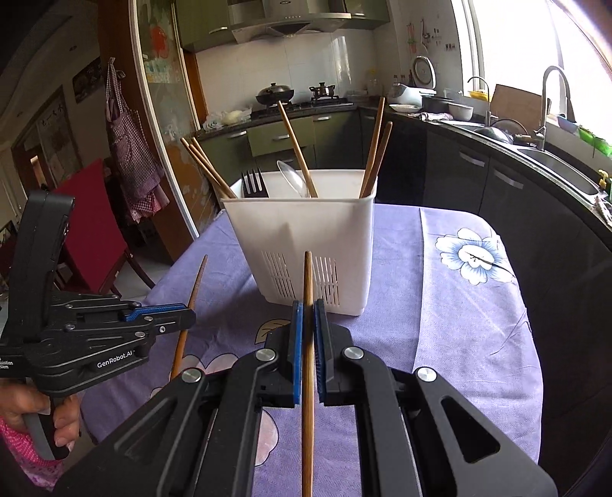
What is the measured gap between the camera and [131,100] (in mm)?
817

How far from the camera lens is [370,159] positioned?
0.196m

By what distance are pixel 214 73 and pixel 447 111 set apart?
1942 millimetres

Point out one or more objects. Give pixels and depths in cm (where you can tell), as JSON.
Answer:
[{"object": "clear spoon", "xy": [293, 178]}, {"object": "tap", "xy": [544, 95]}, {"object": "red chair", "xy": [88, 229]}, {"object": "black fork", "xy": [254, 184], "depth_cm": 24.7}, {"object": "white slotted utensil holder", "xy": [306, 229], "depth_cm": 20.2}, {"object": "wok", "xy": [274, 94], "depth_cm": 154.0}]

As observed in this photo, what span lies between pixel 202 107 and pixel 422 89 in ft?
5.962

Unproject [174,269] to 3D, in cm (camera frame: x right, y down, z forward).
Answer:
(-24.5, 3.3, 40.0)

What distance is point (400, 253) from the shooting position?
1.122ft

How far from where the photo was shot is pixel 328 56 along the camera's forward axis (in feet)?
5.404

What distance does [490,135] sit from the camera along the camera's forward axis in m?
0.697

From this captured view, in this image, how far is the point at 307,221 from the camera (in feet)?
0.640

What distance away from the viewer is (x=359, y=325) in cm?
26.1

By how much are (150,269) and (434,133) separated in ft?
6.954

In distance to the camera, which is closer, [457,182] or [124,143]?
[457,182]

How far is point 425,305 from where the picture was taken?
0.262 m

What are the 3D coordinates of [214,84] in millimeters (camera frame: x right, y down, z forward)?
(-832, -1556, 1656)

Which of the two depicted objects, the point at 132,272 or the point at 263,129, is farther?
the point at 132,272

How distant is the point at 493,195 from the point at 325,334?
844 mm

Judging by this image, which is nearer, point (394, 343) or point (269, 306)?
point (394, 343)
